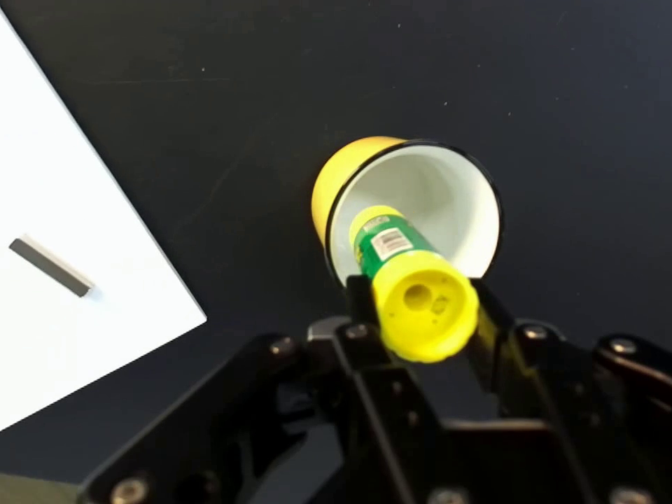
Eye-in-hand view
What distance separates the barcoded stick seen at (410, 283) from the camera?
About 162 mm.
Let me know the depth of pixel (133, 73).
About 294 mm.
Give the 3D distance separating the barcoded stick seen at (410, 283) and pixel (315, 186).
About 176 mm.
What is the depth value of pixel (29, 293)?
About 318 mm.
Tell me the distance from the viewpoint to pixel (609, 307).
About 411 mm.
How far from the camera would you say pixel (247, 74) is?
About 306 mm.
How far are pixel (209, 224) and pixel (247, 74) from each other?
About 96 mm.
